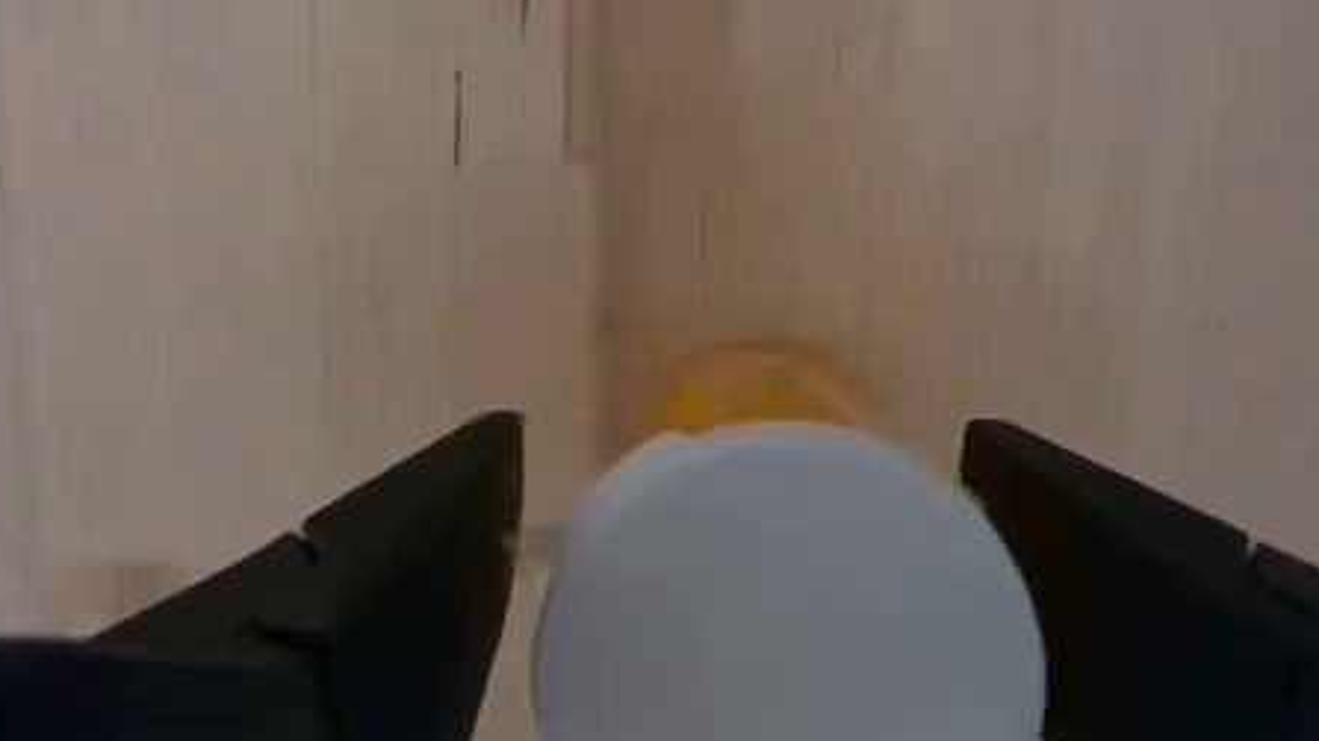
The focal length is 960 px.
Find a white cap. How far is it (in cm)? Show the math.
Position in the image: (789, 621)
Endpoints: (541, 625), (1037, 625)
Apparent size = 1037 - 541 = 496 px
Physical size ≈ 4.2 cm
Distance from the camera = focal length × physical size / apparent size = 960 × 4.2 / 496 = 8.1 cm
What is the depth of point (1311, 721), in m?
0.058
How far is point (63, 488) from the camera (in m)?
0.152
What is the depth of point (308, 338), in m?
0.147
